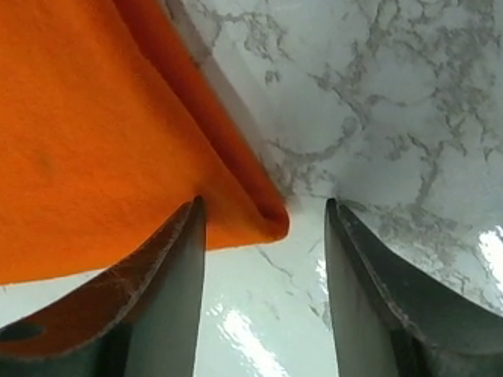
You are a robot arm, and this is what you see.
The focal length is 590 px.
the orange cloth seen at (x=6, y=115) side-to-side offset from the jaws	left: 67 mm
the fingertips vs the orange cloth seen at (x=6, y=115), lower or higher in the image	lower
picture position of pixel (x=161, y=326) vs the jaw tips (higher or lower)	lower
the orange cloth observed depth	155 mm
